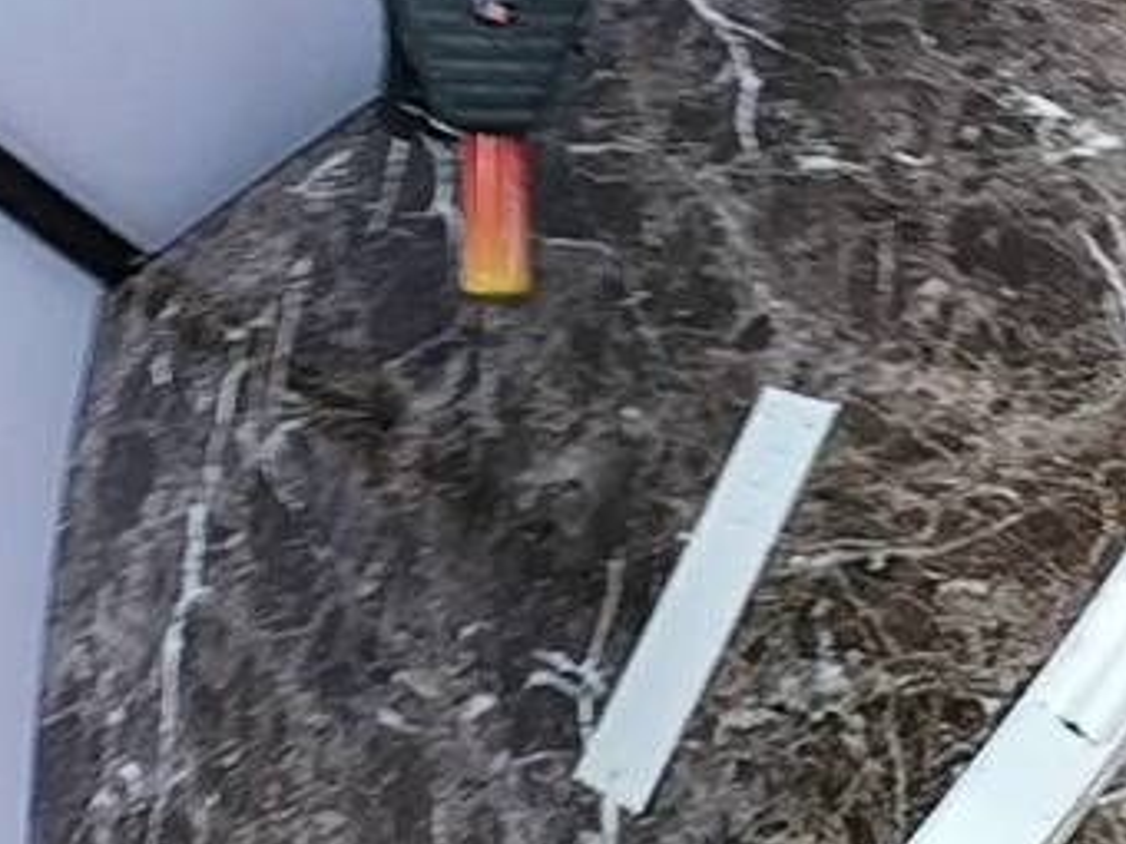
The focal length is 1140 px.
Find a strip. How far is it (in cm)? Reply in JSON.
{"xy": [630, 749], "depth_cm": 35.1}
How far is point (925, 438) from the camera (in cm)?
36.1
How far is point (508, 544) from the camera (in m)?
0.424
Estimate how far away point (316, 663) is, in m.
0.442
